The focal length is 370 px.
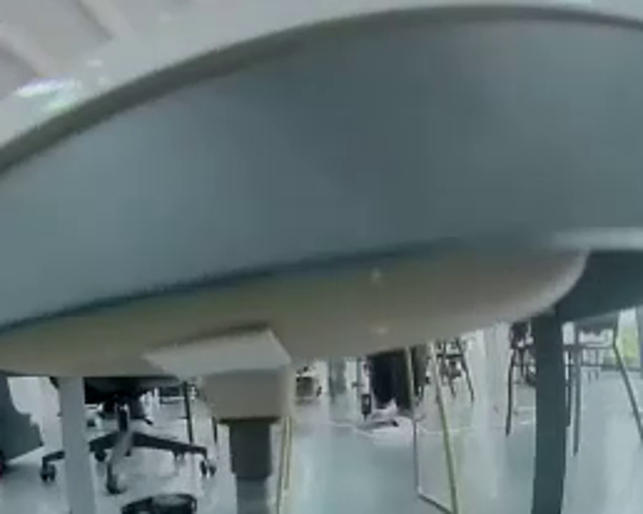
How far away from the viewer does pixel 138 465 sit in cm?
114.0

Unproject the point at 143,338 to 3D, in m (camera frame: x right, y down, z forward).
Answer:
(-0.097, 0.042, 0.193)

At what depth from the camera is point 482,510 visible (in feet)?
2.73

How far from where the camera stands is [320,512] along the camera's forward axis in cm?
78.2

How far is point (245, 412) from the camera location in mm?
267

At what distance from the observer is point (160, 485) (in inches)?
38.52

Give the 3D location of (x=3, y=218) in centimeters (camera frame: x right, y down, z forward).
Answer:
(-15.1, -3.2, 15.0)

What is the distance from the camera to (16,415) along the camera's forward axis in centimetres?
115.2

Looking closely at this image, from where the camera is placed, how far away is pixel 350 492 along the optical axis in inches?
36.54

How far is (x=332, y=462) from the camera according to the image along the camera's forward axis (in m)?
1.25

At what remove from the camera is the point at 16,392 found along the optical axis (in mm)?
1205
